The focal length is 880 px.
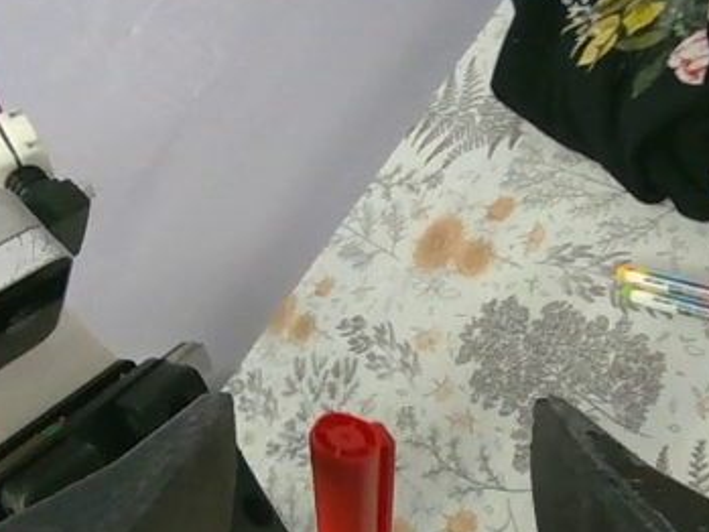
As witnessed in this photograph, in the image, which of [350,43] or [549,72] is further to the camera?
[350,43]

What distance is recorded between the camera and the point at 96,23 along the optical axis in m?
0.645

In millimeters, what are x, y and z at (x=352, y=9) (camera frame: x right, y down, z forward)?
(-1, -208, 725)

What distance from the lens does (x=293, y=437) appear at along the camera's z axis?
0.660 metres

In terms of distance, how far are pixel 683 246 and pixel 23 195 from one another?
1.278 ft

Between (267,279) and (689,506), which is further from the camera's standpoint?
(267,279)

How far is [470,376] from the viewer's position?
56.1 centimetres

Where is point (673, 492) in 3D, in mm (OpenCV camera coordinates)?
(36, 25, 96)

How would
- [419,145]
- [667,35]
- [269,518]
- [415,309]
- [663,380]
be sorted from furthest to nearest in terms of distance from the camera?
[419,145] → [415,309] → [667,35] → [663,380] → [269,518]

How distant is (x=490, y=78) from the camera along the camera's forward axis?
691 mm

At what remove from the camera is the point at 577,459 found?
0.110 metres

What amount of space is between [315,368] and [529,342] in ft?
0.644

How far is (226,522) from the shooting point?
13.8cm

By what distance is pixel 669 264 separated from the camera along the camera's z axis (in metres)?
0.496

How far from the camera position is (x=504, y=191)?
0.618 metres

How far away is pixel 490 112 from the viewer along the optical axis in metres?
0.671

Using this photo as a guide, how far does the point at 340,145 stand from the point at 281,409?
23.6 cm

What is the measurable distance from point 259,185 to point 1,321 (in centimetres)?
55.8

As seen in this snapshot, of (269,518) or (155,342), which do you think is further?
(155,342)

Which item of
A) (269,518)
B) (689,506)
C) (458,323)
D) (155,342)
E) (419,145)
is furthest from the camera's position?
(155,342)

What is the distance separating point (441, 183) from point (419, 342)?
13.3 centimetres

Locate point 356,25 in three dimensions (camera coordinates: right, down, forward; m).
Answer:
(0.002, -0.196, 0.732)

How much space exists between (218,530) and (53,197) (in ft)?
0.359
